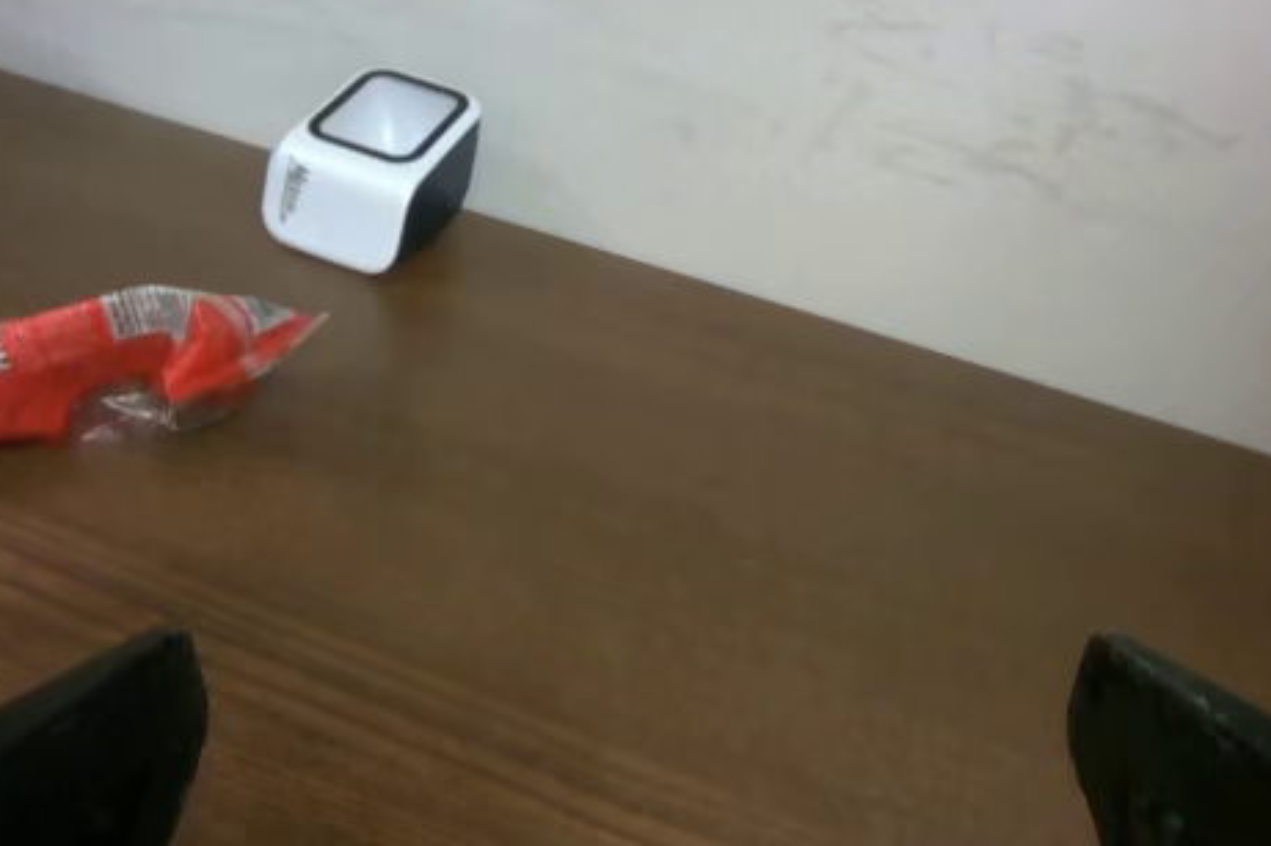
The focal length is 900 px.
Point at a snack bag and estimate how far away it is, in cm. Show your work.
Location: (125, 365)
Edge pixels: (35, 314), (52, 440)
Size in pixels = sqrt((52 - 35)^2 + (440 - 314)^2) = 127 px
Real size ≈ 4.9 cm
Distance from the camera = focal length * real size / size in pixels = 900 * 4.9 / 127 = 34.7 cm
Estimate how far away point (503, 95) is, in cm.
60.9
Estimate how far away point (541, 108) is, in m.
0.606
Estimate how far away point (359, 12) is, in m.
0.605
